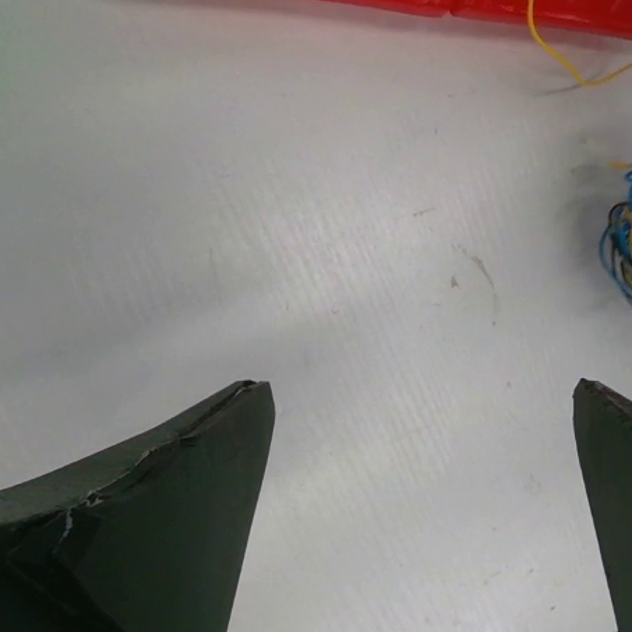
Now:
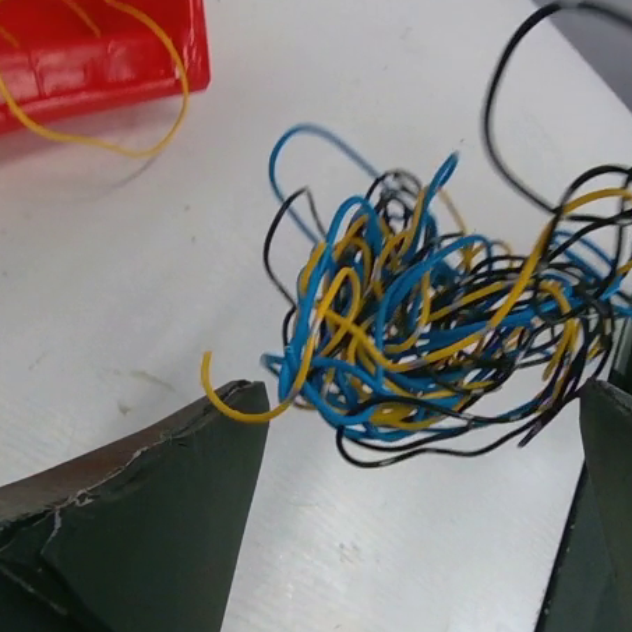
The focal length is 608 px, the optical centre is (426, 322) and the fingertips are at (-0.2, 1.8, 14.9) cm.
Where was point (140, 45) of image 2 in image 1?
out of view
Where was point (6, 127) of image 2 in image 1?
[510, 19]
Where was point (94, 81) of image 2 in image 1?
[596, 8]
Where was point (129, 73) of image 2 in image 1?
[625, 11]
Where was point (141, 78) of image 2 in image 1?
[631, 18]
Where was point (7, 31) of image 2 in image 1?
out of view
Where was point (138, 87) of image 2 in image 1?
[624, 24]
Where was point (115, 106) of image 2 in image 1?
[594, 33]
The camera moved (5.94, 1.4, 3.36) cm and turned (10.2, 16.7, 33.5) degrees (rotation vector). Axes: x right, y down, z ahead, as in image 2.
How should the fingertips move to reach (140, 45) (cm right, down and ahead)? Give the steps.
Match in image 1: out of view, so can't triangulate
Depth by eye ≈ 25.4 cm
Right of the camera ≈ -12.1 cm
Down from the camera ≈ -11.7 cm
Offset = (right, down, depth) − fingertips = (-12.1, -11.7, 25.4) − (-0.2, 1.8, 14.9) = (-11.9, -13.5, 10.5) cm
Between the fingers? no
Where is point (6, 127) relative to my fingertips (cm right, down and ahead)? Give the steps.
Match in image 1: (510, 19)
Lens distortion: small
With the camera's turn undone = (510, 19) rotated by (-10.2, -16.7, -33.5) degrees = (195, 184)
Parallax in x = 195 − 6 = 189 px
Pixels from centre = 195 − 426 = -231 px
Depth = (focal length × move right − pixels from centre × move ahead) / parallax = (608 × 5.94 − (-231) × 3.36) / 189 = (3611.52 − (-776.16)) / 189 = 4387.68 / 189 = 23.2 cm
Right of the camera ≈ -16.3 cm
Down from the camera ≈ -7.5 cm
Offset = (right, down, depth) − fingertips = (-16.3, -7.5, 23.2) − (-0.2, 1.8, 14.9) = (-16.1, -9.3, 8.3) cm
Between the fingers? no
